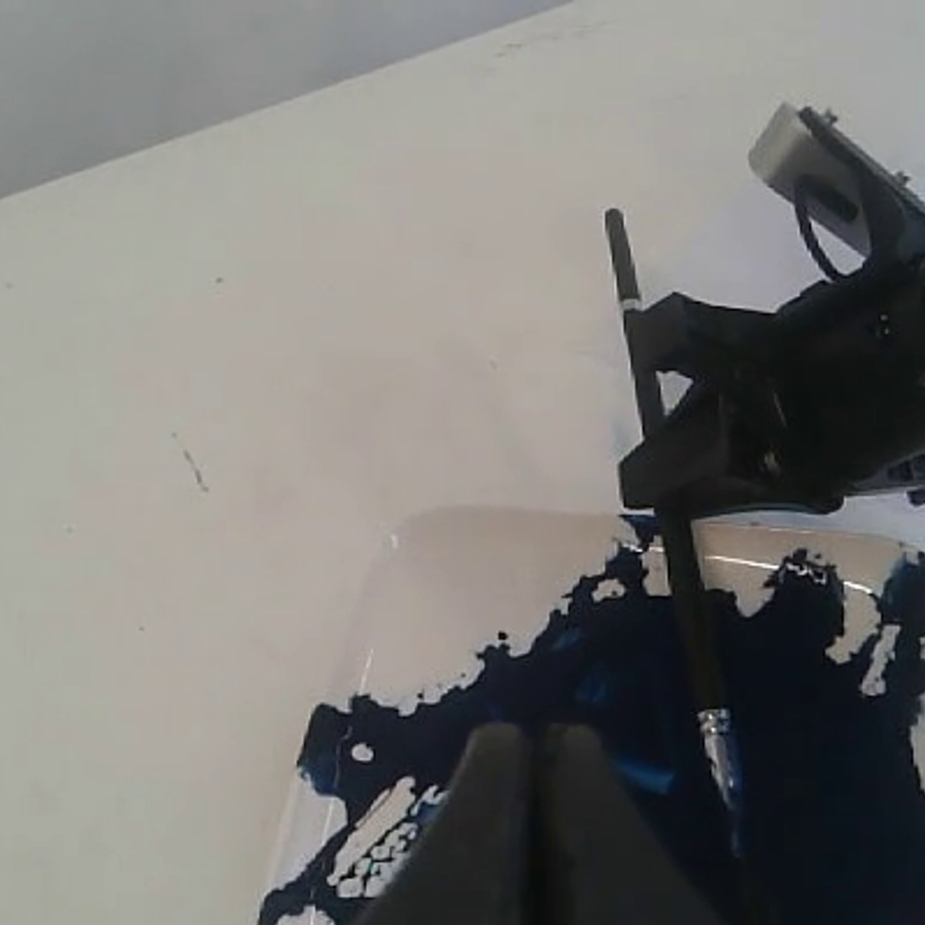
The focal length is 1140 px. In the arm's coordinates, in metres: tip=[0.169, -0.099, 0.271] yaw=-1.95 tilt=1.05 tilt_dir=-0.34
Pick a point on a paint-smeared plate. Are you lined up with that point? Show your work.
Paint-smeared plate: pixel (532, 620)
Spot straight below the gripper: below the picture
Offset right in the picture ≈ -0.013 m
Offset up in the picture ≈ 0.206 m
Picture right, in the arm's axes = (cos(yaw), sin(yaw)) = (cos(-1.95), sin(-1.95)) = (-0.370, -0.929)
Picture up, in the arm's axes = (-sin(yaw), cos(yaw)) = (0.929, -0.370)
Move = offset right × picture right + offset up × picture up = -0.013 × (-0.370, -0.929) + 0.206 × (0.929, -0.370) = (0.196, -0.064) m
Goal = tip + move = (0.169, -0.099) + (0.196, -0.064) = (0.365, -0.163) m
Length of the move = √(0.196² + (-0.064)²) = 0.206 m
Lined up (within 0.02 m)? 0.206 ≥ 0.02, so no
